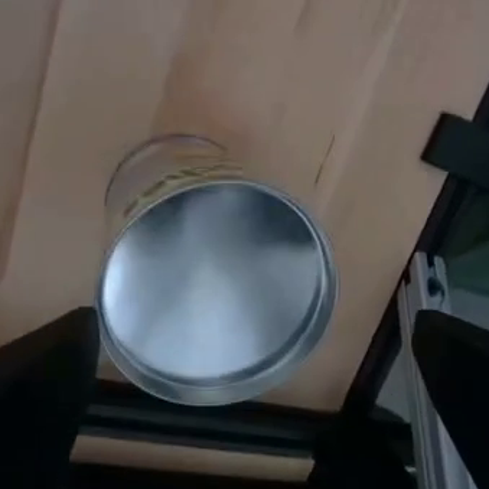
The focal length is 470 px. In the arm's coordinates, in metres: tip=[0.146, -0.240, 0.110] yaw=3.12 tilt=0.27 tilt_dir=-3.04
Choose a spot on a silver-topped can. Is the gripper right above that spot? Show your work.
Silver-topped can: at (218, 287)
Spot straight below the gripper: (238, 296)
Error right in the picture ~ -0.005 m
Error up in the picture ~ 0.003 m
Picture right, in the arm's axes = (cos(yaw), sin(yaw)) = (cos(3.12), sin(3.12)) = (-1.000, 0.022)
Picture up, in the arm's axes = (-sin(yaw), cos(yaw)) = (-0.022, -1.000)
Move = error right * picture right + error up * picture up = -0.005 * (-1.000, 0.022) + 0.003 * (-0.022, -1.000) = (0.005, -0.003) m
Target = tip + move = (0.146, -0.240) + (0.005, -0.003) = (0.151, -0.243) m
Distance to move = sqrt(0.005**2 + (-0.003)**2) = 0.006 m
Lined up (within 0.02 m)? 0.006 < 0.02, so yes
